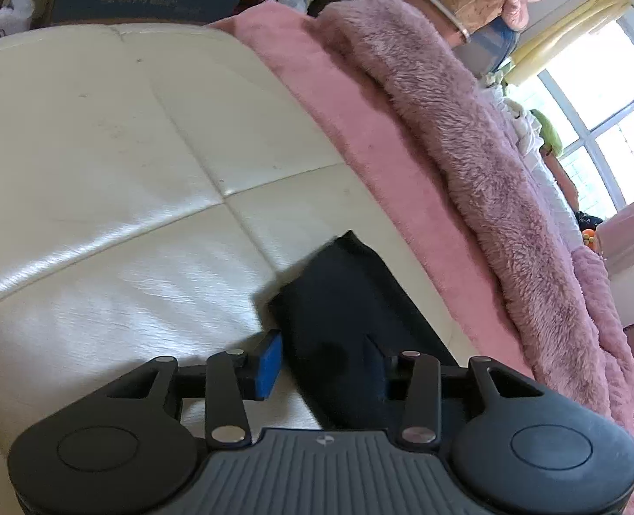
[request] For the log: distance between the point at column 558, row 261 and the point at column 557, row 338, in inches?
[reply] Approx. 4.2 inches
[request] the point at column 347, row 415 or the point at column 411, row 471 nearer to camera
[reply] The point at column 411, row 471
[request] What distance separates the point at column 270, row 198 from the camera, in inches?
[reply] Approx. 9.0 inches
[request] Estimate how far from the lens the point at column 558, row 261 is. [inches]
[reply] Approx. 13.2 inches
